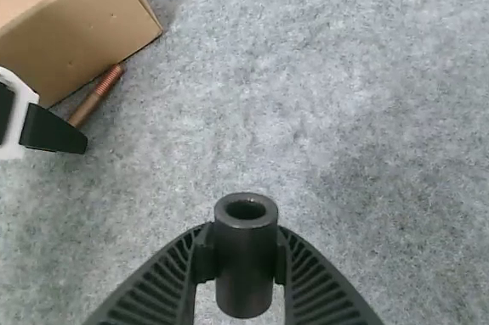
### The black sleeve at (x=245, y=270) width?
roughly 1.0 in

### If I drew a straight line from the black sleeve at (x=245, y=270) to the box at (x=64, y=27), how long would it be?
roughly 8.4 in

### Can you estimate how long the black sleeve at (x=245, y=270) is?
roughly 1.7 in

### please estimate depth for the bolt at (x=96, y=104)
roughly 11.1 in

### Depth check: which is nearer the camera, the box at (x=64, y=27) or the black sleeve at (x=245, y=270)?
the black sleeve

